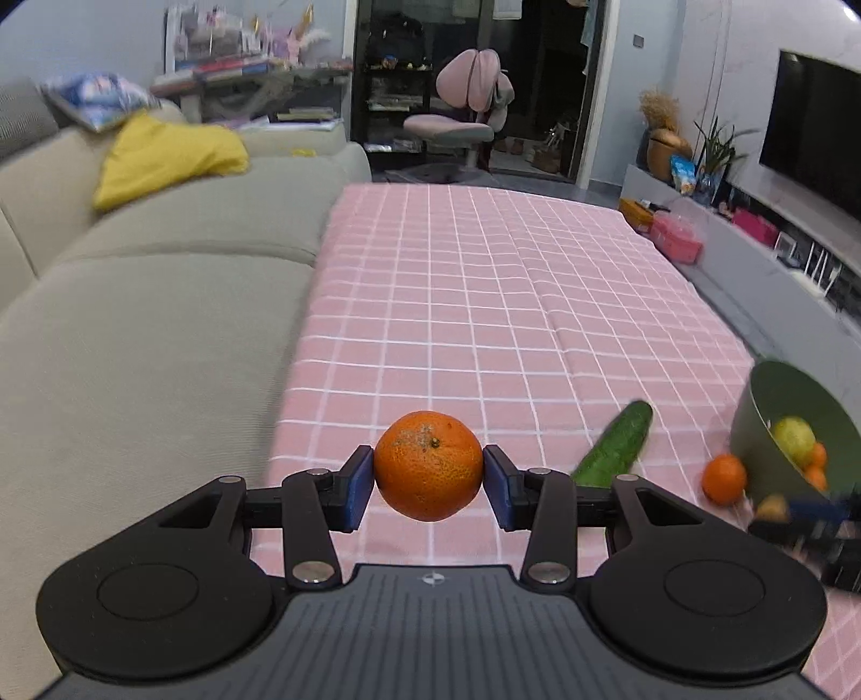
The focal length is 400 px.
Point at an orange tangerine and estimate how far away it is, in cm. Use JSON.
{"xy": [429, 464], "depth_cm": 12.8}
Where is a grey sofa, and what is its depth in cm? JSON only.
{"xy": [135, 334], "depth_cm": 39.5}
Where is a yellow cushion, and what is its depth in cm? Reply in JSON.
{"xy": [167, 156], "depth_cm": 79.9}
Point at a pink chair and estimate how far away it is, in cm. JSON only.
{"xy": [456, 85], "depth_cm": 189.1}
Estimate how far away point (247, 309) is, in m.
0.466
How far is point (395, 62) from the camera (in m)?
1.938
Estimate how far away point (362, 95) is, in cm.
218.1
